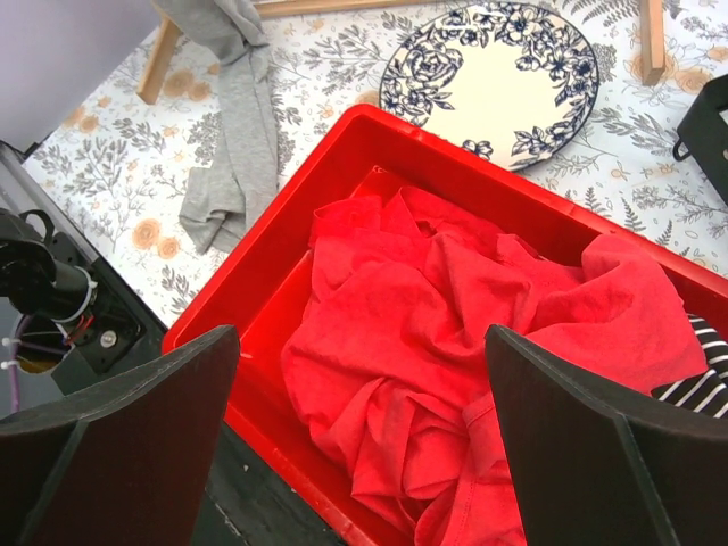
side-to-side offset of the red tray at (372, 152) from fingertips
Report lengths in mm. Positive means left.
-8
Is the gripper to the left of the striped cloth at (698, 393) in the image?
Yes.
Is the gripper going to be short of the red cloth at (413, 278) even after moving 110 millimetres in the direction it points?
Yes.
